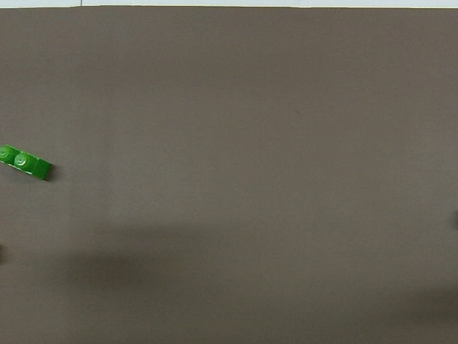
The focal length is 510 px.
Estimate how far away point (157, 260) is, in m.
0.850
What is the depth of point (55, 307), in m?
0.838
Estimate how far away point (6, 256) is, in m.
0.848
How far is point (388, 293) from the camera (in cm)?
84.4
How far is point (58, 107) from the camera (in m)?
0.881
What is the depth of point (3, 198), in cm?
85.8
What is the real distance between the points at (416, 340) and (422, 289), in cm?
8.5
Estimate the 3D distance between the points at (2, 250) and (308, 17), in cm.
65.8
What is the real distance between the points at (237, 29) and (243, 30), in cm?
1.1
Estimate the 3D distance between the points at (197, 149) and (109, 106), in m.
0.171
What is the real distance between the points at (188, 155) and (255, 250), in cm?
20.3
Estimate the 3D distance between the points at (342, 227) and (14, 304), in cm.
56.2
